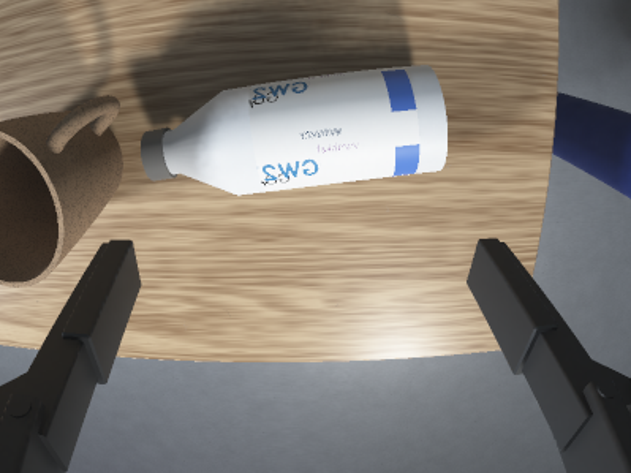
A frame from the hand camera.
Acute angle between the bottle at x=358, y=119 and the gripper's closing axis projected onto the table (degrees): 9°
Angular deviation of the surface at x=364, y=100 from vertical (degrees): 55°
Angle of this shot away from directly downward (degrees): 24°
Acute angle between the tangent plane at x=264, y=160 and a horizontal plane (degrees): 12°
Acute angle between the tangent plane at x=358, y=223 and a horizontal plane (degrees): 0°
